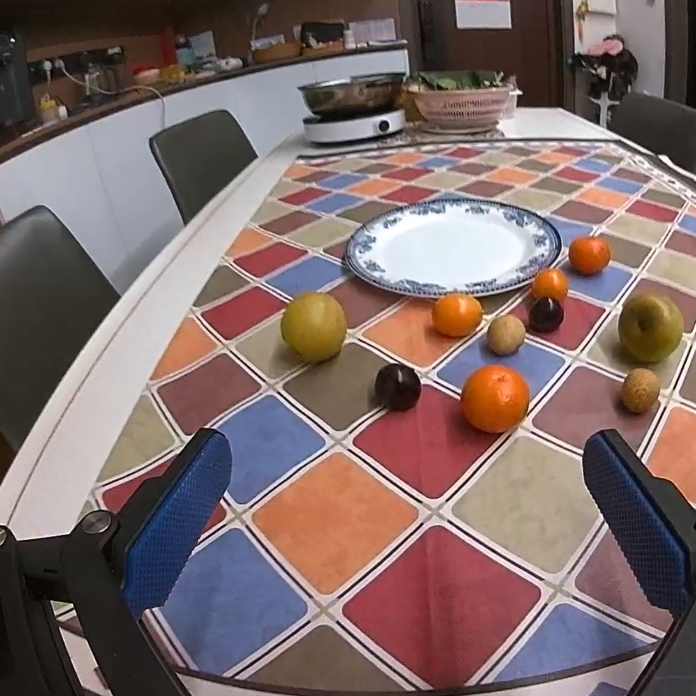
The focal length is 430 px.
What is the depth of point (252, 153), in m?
1.107
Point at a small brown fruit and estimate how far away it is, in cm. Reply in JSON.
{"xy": [642, 386], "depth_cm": 23.3}
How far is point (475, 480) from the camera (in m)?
0.220
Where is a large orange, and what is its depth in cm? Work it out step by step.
Pixel: (495, 392)
Edges: (461, 391), (528, 406)
Span in pixels = √((528 - 461)² + (406 - 391)²) = 69 px
True span ≈ 3.9 cm
Distance = focal length · true span / span in pixels = 430 · 3.9 / 69 = 24.3 cm
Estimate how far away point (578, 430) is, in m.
0.238
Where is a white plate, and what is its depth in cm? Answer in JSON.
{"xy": [480, 247], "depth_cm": 43.7}
